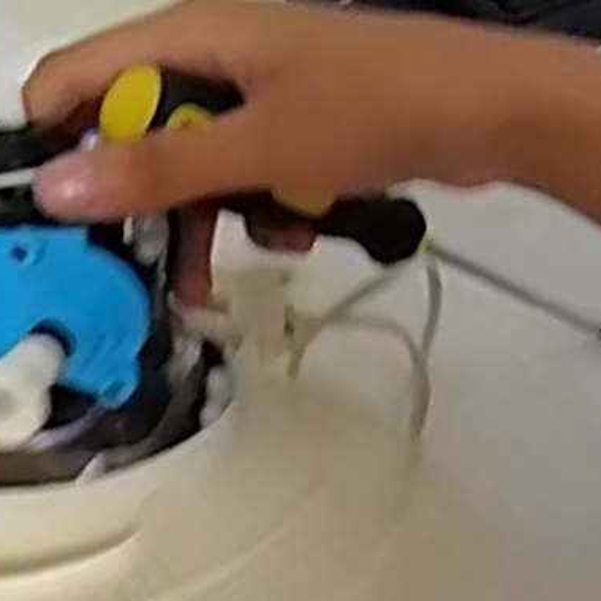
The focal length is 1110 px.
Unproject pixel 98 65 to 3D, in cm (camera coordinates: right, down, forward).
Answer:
(-4.9, -5.9, 28.2)

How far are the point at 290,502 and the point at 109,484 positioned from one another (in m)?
0.046

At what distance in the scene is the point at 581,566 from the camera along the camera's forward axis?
1.375 feet

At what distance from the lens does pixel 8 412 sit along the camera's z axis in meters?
0.229

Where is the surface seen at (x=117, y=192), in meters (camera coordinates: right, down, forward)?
(-0.041, -0.025, 0.261)

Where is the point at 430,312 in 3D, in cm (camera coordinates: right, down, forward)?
(4.8, 0.4, 40.8)

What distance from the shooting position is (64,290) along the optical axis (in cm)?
26.1

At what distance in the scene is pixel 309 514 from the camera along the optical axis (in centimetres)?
28.6

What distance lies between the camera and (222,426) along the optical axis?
0.962 feet

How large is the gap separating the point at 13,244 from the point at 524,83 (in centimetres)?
12.1

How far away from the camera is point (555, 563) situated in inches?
16.60

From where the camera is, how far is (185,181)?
0.262m

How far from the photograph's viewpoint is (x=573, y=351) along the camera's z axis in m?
0.409

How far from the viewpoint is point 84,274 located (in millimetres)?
260
